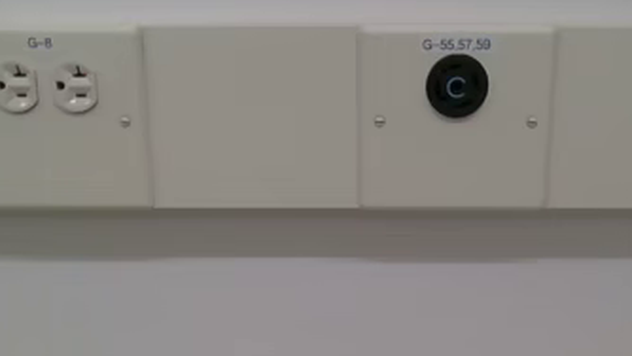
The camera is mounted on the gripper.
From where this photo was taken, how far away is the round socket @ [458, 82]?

About 47.0 centimetres

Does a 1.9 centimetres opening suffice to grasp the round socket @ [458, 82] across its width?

Nope

